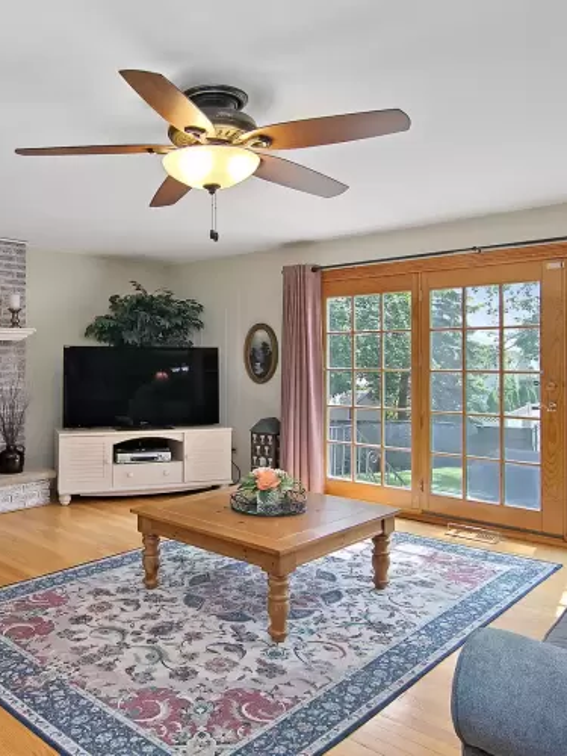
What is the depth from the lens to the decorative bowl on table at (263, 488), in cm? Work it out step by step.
Edges: (229, 496), (306, 499)
Physical size across the view ~ 39.2 cm
Size in the image = sqrt((306 - 229)**2 + (499 - 496)**2) = 77 px
Focal length ~ 640 px
Depth = focal length * physical size / size in the image = 640 * 39.2 / 77 = 325.8 cm
